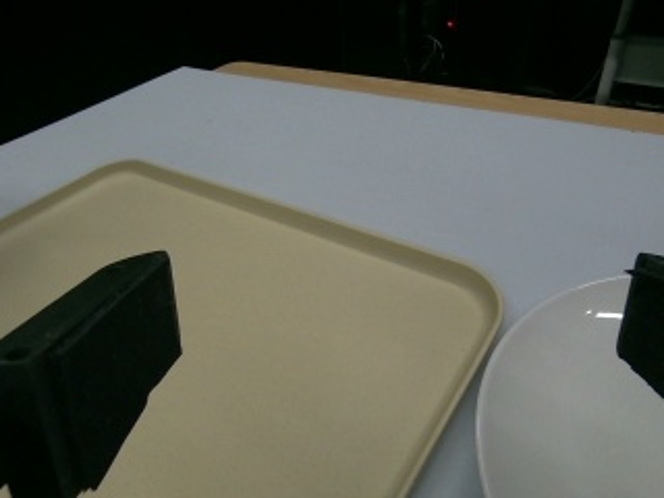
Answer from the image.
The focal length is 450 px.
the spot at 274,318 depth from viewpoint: 26.2 cm
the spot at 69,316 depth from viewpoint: 6.7 cm
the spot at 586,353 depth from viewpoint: 20.7 cm
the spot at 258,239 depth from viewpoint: 32.4 cm
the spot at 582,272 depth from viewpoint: 25.9 cm
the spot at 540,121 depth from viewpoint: 41.1 cm
